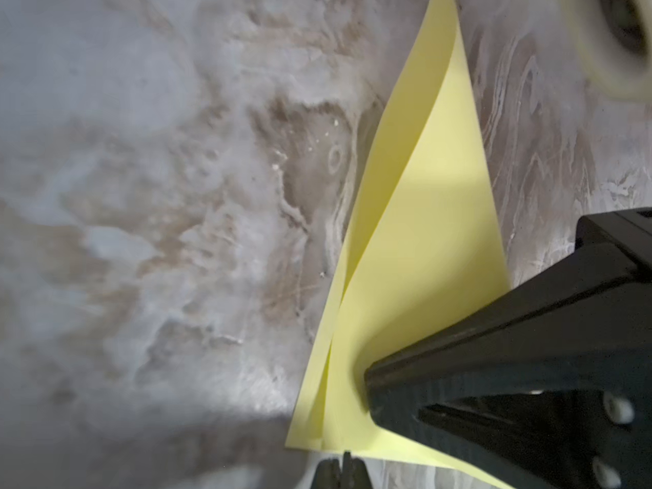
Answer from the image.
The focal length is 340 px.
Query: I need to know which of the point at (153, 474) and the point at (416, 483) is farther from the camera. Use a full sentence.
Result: As for the point at (153, 474) and the point at (416, 483), the farther away is the point at (416, 483).
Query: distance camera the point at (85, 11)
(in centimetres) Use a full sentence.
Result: From the lens, the point at (85, 11) is about 7.7 centimeters away.
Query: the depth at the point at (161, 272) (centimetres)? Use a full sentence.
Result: The camera is separated from the point at (161, 272) by 8.1 centimeters.
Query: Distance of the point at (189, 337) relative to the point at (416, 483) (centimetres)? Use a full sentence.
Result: The vector from the point at (416, 483) to the point at (189, 337) has a length of 10.4 centimeters.
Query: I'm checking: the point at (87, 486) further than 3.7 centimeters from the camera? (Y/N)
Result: Y
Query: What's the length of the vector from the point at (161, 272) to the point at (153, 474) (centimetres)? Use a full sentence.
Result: Going straight from the point at (161, 272) to the point at (153, 474) covers 4.3 centimeters.
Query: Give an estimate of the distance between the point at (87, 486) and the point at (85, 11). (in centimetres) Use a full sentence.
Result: The distance from the point at (87, 486) to the point at (85, 11) is 9.1 centimeters.
